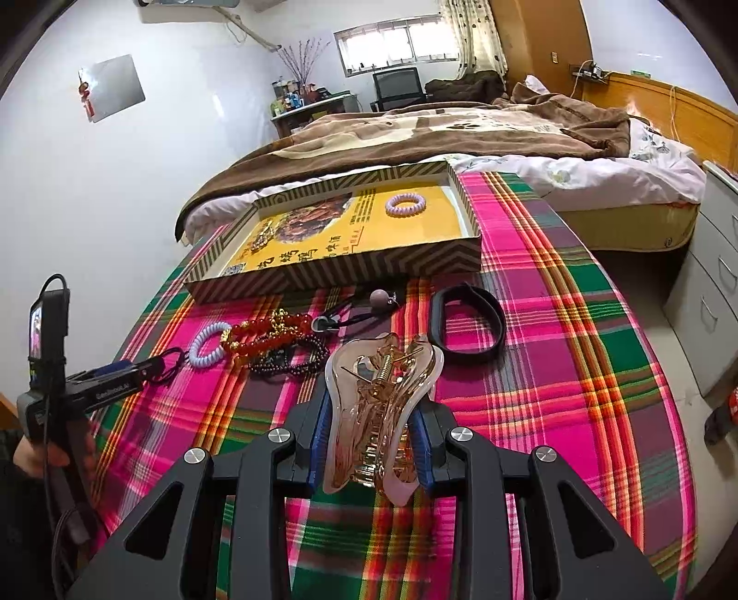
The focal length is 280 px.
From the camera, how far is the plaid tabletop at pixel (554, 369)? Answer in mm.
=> roughly 150 mm
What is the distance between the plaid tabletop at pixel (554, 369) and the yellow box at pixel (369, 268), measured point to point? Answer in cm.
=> roughly 16.6 cm
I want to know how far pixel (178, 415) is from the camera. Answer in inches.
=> roughly 7.6 in
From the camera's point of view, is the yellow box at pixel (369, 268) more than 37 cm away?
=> no
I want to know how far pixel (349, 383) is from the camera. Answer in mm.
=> roughly 108 mm
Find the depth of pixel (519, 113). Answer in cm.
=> roughly 108.6 cm
